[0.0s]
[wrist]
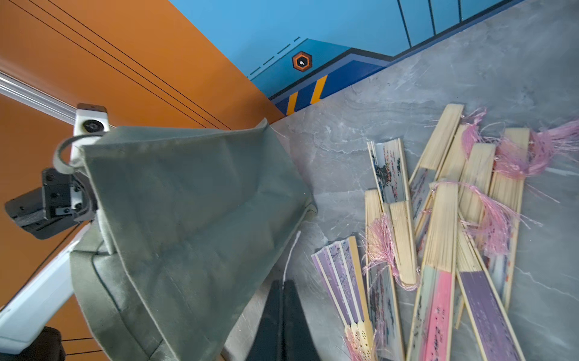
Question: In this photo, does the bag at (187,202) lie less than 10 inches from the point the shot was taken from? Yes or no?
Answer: yes

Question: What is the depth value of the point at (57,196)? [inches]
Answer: Somewhere near 10.6 inches.

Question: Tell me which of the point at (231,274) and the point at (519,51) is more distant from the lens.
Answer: My answer is the point at (519,51).

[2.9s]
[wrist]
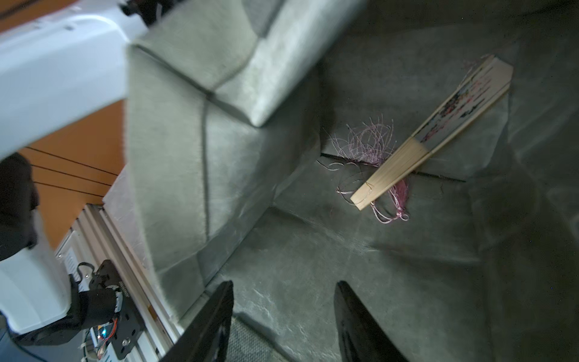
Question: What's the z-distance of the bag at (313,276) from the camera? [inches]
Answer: Looks like 8.2 inches.

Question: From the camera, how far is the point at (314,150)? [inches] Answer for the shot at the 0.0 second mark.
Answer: Maybe 18.4 inches.

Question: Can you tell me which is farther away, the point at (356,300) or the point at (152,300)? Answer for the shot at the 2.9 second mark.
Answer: The point at (152,300), by depth.

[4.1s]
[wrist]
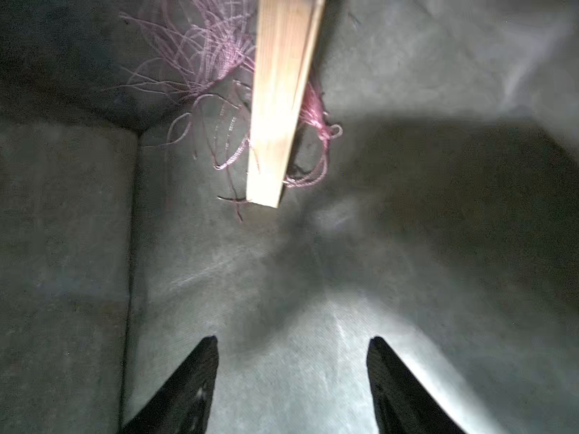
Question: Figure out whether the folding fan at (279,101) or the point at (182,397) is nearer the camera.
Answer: The point at (182,397) is the nearer one.

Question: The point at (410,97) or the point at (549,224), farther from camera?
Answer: The point at (410,97) is deeper.

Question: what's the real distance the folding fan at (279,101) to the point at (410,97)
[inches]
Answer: approx 3.5 inches

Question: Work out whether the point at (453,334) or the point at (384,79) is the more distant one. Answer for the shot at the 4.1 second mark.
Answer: Probably the point at (384,79).

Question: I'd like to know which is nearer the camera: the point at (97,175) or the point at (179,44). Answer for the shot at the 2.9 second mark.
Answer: The point at (179,44) is the nearer one.

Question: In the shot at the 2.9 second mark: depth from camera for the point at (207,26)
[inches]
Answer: Roughly 3.1 inches.

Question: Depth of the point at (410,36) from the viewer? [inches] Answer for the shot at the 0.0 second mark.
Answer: About 14.6 inches.

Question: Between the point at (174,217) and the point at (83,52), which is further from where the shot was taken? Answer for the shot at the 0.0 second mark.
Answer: My answer is the point at (83,52).

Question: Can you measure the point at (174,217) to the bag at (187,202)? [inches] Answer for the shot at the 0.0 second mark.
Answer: Looks like 0.7 inches.

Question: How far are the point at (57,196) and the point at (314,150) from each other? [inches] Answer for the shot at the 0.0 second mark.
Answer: Straight line: 16.9 inches.

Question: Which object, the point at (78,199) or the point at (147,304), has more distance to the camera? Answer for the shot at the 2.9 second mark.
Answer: That's the point at (78,199).

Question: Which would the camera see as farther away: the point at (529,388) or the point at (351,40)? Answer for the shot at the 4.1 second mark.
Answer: The point at (351,40) is farther.

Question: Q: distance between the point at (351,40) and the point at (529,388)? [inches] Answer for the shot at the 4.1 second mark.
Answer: Around 8.8 inches, point to point.

